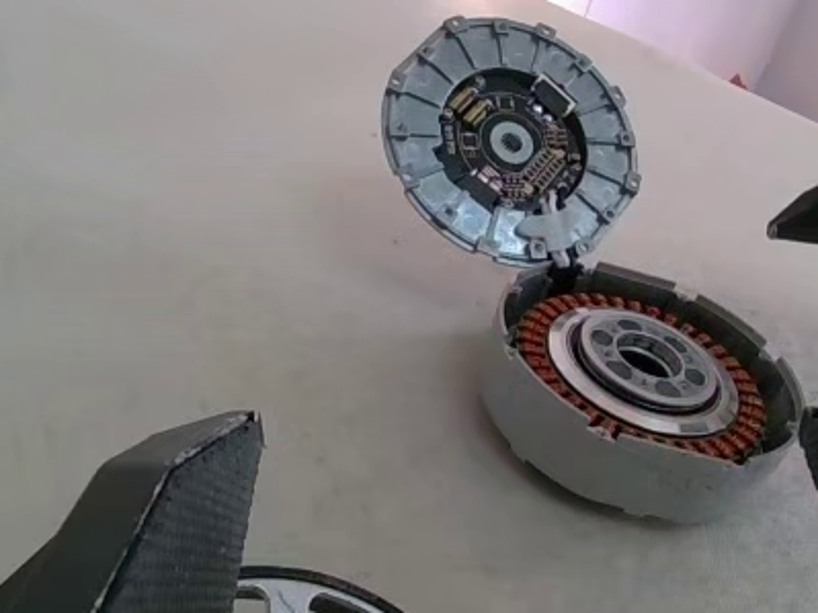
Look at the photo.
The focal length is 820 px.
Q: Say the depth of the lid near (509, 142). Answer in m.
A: Approx. 0.246 metres
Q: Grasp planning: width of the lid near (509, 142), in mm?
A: Approx. 77 millimetres
